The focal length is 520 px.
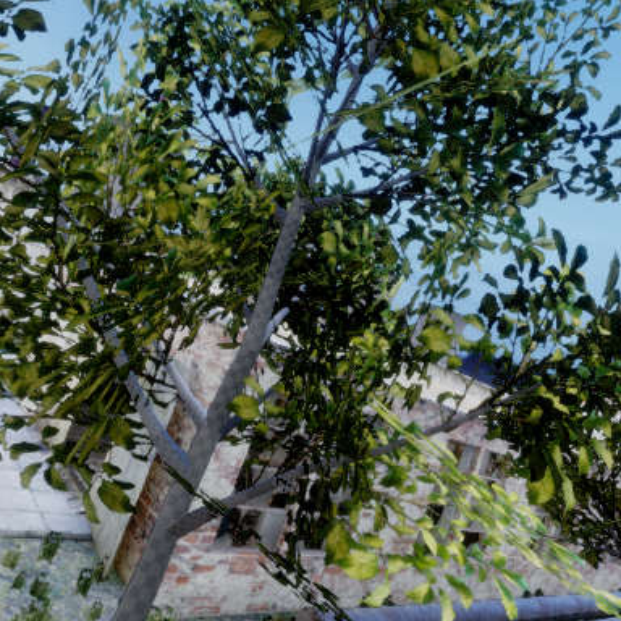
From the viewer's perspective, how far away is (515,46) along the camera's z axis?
15.3 feet

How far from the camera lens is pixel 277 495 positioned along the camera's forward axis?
60.2 feet

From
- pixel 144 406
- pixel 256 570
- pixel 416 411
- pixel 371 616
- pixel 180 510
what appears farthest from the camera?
pixel 416 411

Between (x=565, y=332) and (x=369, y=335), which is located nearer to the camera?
(x=565, y=332)

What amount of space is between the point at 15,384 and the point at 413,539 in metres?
12.4

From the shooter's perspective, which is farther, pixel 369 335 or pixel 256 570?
pixel 256 570

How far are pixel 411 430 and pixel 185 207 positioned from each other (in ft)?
8.61

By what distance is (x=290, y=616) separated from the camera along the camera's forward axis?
11145 millimetres

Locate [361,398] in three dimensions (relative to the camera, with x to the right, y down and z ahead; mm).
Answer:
(306, 512, 3224)

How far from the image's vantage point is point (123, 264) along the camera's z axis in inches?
117

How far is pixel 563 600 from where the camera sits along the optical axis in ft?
49.4

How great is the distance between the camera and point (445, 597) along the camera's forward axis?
10.3 ft

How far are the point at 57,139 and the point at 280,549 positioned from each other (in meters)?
9.88

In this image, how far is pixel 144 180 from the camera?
11.7 ft

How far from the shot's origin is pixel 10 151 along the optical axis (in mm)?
3409

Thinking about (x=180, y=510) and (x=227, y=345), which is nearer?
(x=180, y=510)

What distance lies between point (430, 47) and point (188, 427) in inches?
321

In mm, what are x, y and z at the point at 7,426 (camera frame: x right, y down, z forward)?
(-1915, 707, 3309)

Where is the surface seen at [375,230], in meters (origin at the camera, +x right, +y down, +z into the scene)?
(0.82, -1.05, 6.47)

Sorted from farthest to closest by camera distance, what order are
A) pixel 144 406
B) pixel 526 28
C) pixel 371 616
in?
pixel 371 616 → pixel 526 28 → pixel 144 406

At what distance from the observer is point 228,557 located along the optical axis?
1004 cm

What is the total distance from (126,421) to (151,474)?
7.39m

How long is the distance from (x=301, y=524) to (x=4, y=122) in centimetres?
1477
